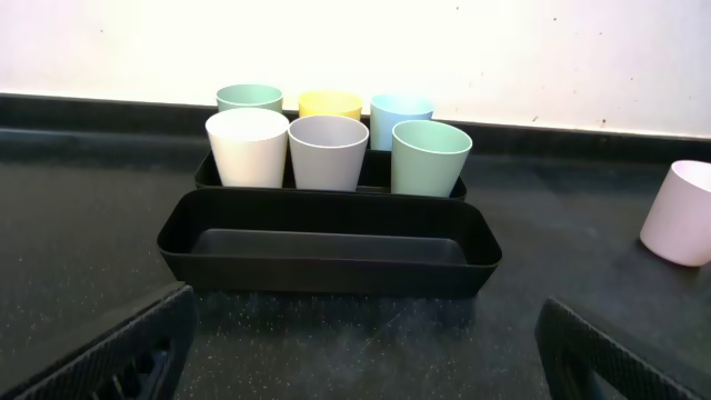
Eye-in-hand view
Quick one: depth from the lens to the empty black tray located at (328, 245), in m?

0.336 meters

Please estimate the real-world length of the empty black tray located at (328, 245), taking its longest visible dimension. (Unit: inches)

10.4 inches

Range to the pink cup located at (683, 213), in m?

0.328 meters

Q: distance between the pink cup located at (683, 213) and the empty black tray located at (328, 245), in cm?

32.9 centimeters

